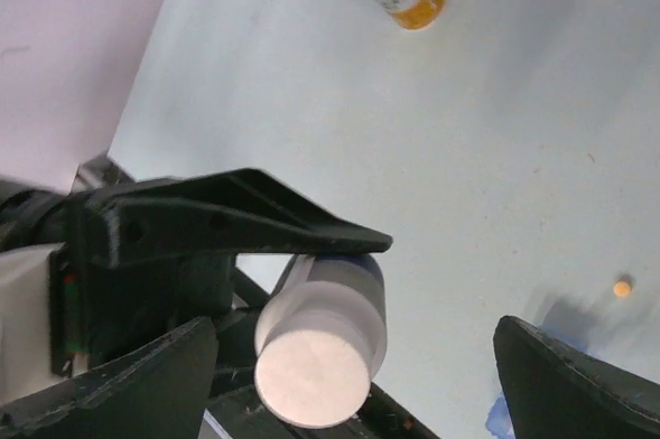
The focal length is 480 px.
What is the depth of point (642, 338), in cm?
31.9
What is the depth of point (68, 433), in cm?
7.3
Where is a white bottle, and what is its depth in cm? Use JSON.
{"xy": [322, 324], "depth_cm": 15.8}
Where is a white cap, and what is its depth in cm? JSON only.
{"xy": [312, 372], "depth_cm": 15.9}
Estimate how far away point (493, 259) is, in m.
0.373
